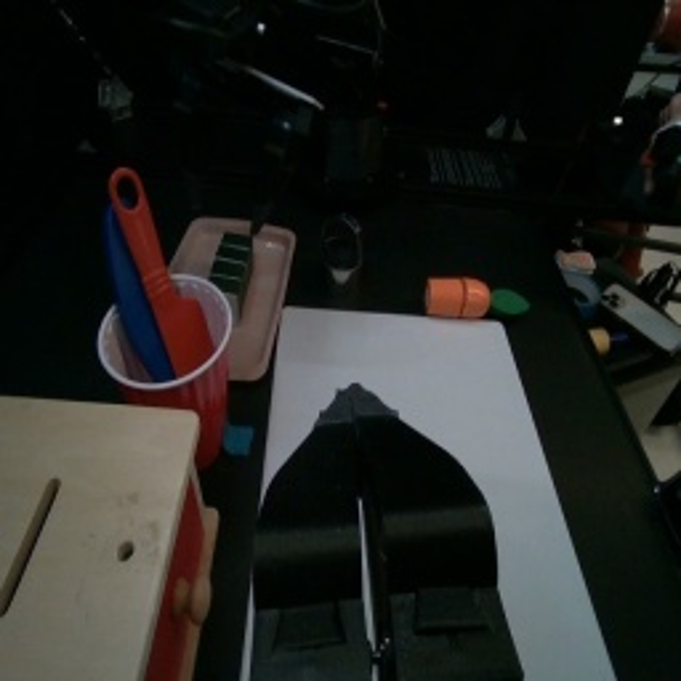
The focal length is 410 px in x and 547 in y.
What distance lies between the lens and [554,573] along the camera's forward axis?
1.028 feet

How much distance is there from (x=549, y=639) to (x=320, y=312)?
31.2cm

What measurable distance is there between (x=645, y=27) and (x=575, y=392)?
512 mm

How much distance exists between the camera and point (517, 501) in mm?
347

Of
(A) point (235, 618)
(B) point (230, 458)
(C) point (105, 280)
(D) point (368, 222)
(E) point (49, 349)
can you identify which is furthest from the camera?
(D) point (368, 222)

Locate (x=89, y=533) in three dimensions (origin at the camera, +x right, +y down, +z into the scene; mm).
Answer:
(-131, 74, 209)

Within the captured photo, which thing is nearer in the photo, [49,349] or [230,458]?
[230,458]

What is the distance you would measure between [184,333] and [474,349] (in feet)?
0.978

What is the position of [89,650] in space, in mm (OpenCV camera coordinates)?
(-113, 103, 182)

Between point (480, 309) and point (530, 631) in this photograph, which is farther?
point (480, 309)

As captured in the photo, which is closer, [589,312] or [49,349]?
[49,349]

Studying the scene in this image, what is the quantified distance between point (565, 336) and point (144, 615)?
0.466 m

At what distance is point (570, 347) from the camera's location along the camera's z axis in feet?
1.536

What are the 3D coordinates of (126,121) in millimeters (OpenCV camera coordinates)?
(-383, -294, 720)

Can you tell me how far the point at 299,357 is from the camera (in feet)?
1.406

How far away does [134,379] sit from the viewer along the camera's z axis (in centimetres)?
31.5

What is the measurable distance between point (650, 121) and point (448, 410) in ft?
1.770

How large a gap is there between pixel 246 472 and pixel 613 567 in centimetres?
30.1

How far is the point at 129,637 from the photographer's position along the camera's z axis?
18.6cm

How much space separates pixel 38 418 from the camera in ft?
0.800

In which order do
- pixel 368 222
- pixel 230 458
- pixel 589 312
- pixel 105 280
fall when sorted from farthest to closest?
pixel 589 312
pixel 368 222
pixel 105 280
pixel 230 458

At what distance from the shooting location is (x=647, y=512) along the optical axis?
0.350m

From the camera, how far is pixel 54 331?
430 millimetres
